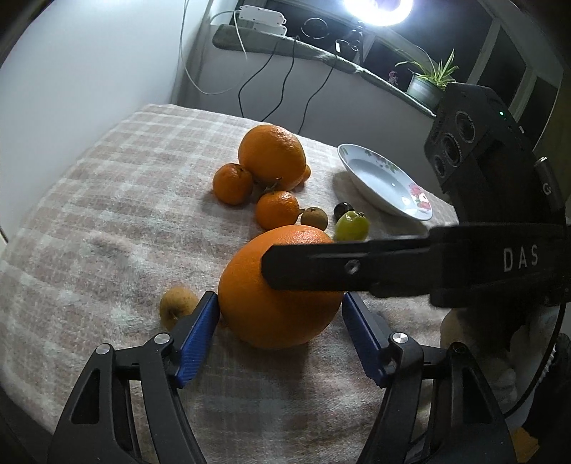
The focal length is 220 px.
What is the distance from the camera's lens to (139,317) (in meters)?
0.107

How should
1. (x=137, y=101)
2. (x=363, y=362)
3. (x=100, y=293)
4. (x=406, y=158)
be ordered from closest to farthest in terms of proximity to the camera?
1. (x=363, y=362)
2. (x=100, y=293)
3. (x=137, y=101)
4. (x=406, y=158)

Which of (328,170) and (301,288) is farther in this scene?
(328,170)

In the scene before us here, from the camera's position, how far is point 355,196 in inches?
11.45

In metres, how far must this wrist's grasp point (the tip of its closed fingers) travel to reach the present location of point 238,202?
0.100

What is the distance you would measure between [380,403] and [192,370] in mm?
130

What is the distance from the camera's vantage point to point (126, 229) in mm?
141

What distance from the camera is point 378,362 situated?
6.6 cm

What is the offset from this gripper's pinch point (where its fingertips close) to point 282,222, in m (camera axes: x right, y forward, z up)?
(0.001, 0.049, 0.046)

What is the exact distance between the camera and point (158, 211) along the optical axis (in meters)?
0.163

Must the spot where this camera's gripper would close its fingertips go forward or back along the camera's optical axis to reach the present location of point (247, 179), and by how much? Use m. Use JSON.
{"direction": "forward", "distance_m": 0.062}

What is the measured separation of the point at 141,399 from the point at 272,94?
0.672m

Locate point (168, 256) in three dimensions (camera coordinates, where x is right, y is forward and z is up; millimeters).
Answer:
(-80, 141, -13)

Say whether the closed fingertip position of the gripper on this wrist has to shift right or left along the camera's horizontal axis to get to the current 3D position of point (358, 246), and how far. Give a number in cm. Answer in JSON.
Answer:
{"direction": "right", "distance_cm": 2.7}

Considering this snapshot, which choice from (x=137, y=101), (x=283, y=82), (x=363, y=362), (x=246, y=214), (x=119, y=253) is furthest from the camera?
(x=283, y=82)

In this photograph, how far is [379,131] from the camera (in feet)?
2.045

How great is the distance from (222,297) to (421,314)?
0.633ft

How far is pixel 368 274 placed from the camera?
6.6cm

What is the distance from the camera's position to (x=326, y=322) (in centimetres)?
10.5

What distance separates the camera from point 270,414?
0.095m

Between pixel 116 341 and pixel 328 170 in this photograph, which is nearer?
pixel 116 341

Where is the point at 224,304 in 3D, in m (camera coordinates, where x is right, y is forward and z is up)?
(-0.028, 0.103, -0.034)

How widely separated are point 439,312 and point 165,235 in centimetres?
28.3

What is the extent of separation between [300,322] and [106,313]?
4.62 inches

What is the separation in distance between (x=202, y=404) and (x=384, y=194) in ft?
1.148

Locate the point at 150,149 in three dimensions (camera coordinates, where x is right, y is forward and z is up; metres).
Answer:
(-0.158, 0.216, 0.106)

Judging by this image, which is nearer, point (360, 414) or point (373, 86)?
point (360, 414)
